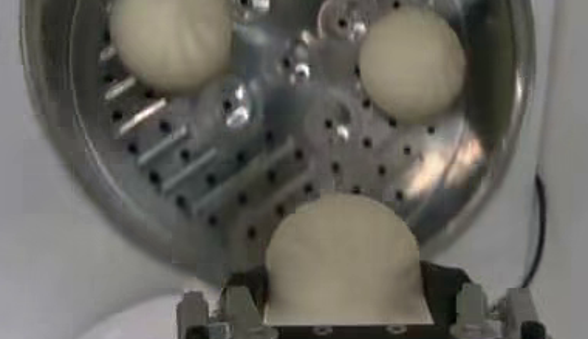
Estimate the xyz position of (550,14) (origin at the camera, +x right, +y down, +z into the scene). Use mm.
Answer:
(289, -174, 553)

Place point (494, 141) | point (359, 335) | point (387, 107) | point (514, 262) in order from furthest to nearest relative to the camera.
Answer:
1. point (514, 262)
2. point (387, 107)
3. point (494, 141)
4. point (359, 335)

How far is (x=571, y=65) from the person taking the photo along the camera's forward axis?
546 millimetres

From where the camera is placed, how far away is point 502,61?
0.319 metres

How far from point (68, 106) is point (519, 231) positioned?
17.66 inches

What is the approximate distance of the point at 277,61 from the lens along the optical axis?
1.168ft

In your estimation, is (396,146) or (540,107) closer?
(396,146)

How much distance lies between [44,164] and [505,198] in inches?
17.90

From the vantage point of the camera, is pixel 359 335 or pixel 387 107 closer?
pixel 359 335

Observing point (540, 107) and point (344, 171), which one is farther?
point (540, 107)

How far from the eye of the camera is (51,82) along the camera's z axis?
0.932 ft

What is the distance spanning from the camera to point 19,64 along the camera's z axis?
46.5 centimetres

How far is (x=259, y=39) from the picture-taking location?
13.97 inches

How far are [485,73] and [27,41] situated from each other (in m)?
0.273

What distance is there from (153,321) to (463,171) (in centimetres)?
30.0

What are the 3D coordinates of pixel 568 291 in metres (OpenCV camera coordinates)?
(0.300, 0.133, 0.537)

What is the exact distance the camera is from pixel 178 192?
34.5 centimetres

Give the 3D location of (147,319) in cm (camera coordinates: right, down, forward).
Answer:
(-12.8, 13.2, 46.0)

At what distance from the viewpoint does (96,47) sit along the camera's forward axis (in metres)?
0.337

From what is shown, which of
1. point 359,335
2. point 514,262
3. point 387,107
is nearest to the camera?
point 359,335

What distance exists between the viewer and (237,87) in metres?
0.352

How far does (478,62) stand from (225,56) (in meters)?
0.170

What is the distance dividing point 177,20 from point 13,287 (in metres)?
0.305
